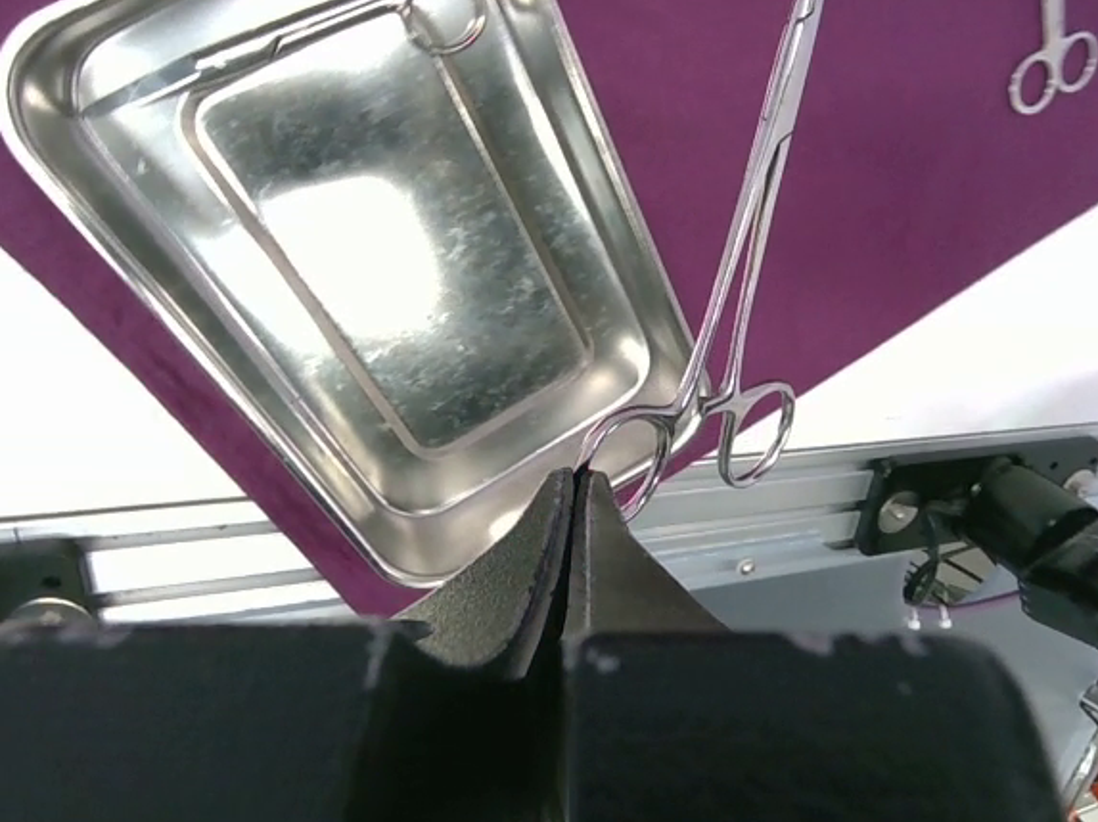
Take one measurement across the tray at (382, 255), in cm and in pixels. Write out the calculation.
Real size ≈ 16.0 cm
Edge pixels: (184, 344), (564, 28)
Size in pixels = sqrt((564 - 184)^2 + (344 - 28)^2) = 494 px
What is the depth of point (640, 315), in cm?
34.1
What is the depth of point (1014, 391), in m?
0.473
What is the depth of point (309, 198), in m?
0.276
